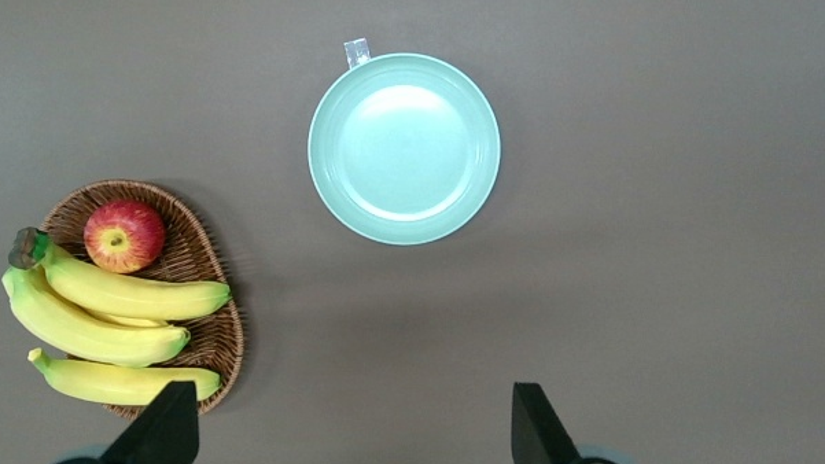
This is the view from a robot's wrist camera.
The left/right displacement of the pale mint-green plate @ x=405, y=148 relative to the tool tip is 26 mm to the right.
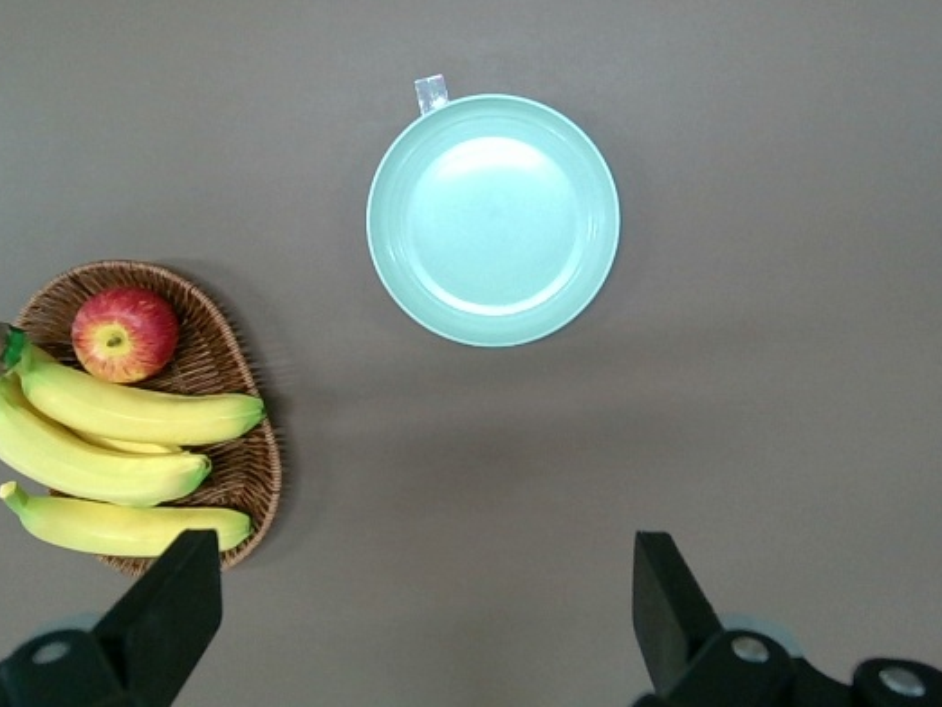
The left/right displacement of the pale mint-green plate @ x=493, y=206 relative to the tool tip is 26 mm to the right.
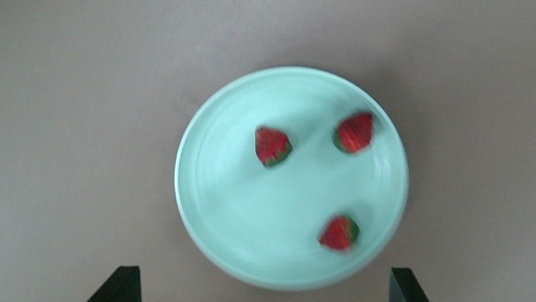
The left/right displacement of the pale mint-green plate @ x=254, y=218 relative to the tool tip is 25 mm to the left.
